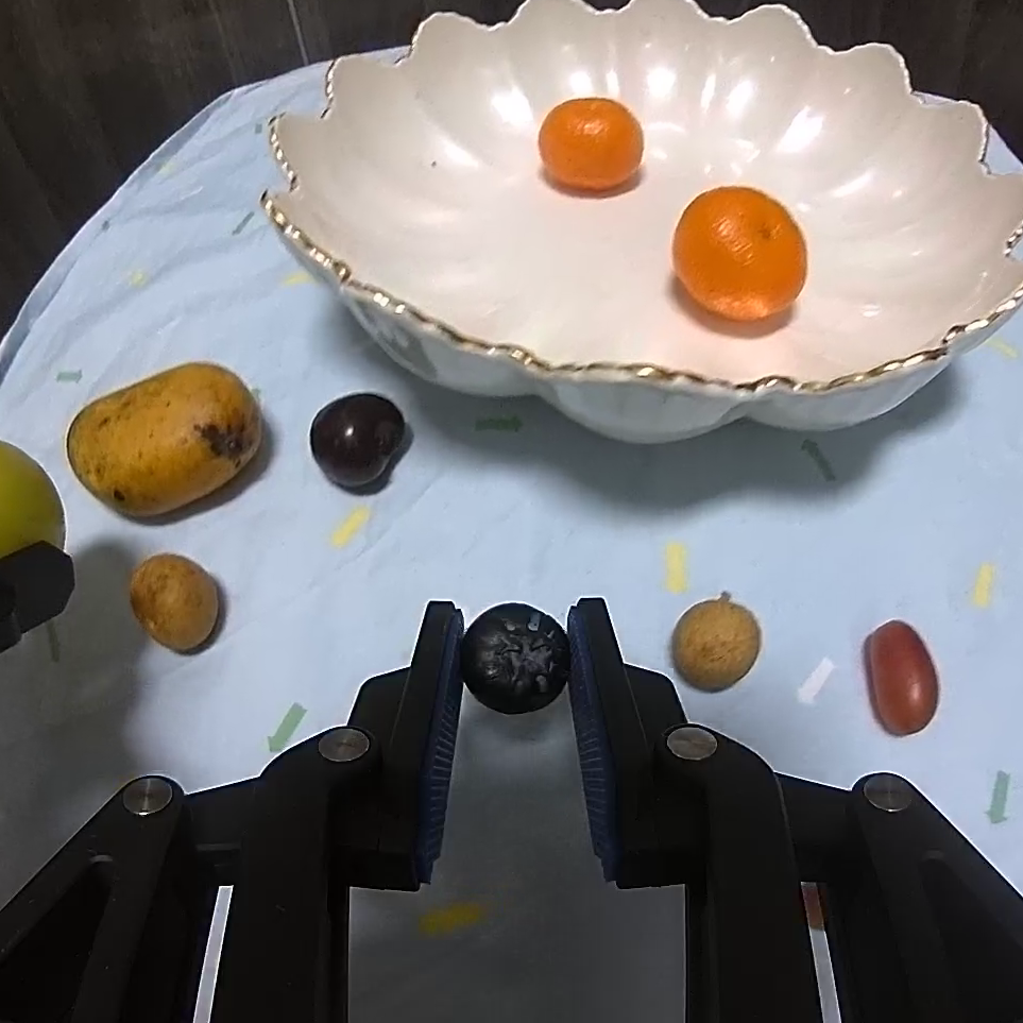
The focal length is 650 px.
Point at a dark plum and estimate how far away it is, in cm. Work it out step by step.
Location: (358, 441)
Opposite edges: (332, 482), (380, 395)
Apparent span = sqrt((380 - 332)^2 + (482 - 395)^2) = 99 px
Actual span ≈ 3.0 cm
Distance from the camera = focal length * actual span / apparent span = 650 * 3.0 / 99 = 19.7 cm
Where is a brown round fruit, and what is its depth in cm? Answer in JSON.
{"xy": [175, 599], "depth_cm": 15.6}
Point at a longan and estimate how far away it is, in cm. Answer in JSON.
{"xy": [717, 641], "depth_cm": 14.1}
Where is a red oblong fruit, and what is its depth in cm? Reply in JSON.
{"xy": [903, 675], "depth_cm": 13.5}
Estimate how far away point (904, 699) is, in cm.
13.2
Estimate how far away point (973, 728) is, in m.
0.131
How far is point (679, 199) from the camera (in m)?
0.264
